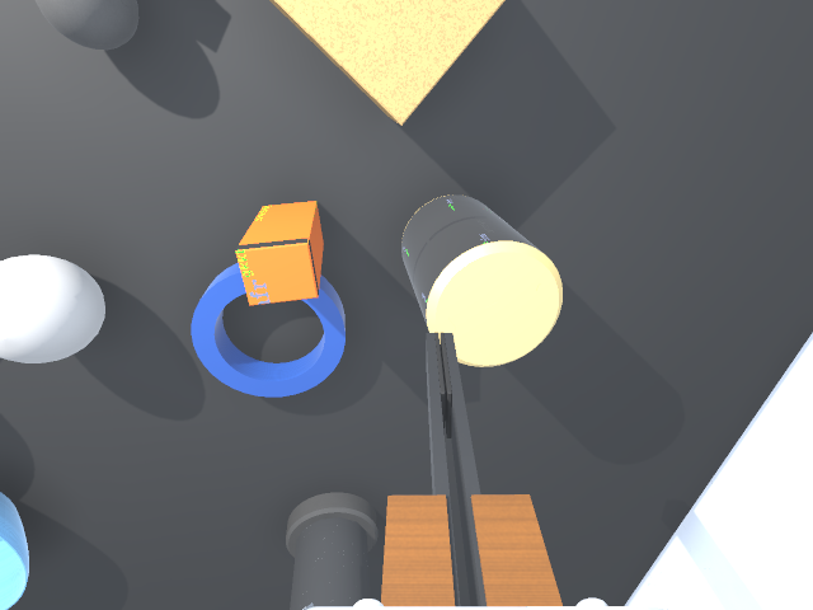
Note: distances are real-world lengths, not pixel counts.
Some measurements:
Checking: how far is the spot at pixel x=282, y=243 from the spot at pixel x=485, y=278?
About 10 centimetres.
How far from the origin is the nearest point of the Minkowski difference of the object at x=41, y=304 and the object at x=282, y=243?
About 11 centimetres.
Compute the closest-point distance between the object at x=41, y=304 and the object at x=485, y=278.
About 20 centimetres.
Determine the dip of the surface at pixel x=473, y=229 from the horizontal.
About 90 degrees.
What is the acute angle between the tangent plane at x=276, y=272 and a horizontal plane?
About 0 degrees.
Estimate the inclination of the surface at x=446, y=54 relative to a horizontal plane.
About 0 degrees.
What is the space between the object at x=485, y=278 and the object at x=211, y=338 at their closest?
About 6 centimetres.
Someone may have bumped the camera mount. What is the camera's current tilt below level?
About 62 degrees.
